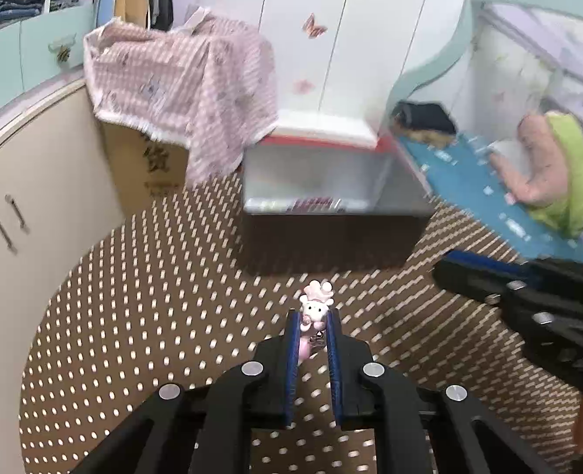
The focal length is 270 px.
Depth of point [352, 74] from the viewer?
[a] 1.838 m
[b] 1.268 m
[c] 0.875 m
b
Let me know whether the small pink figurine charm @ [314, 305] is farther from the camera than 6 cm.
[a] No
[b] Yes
b
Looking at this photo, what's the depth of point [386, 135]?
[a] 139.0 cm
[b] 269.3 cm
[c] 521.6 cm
a
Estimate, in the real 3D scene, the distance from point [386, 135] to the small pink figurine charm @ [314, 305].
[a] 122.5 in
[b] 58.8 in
b
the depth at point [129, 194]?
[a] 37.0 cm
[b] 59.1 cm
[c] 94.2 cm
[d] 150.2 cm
c
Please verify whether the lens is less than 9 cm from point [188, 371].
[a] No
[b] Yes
a
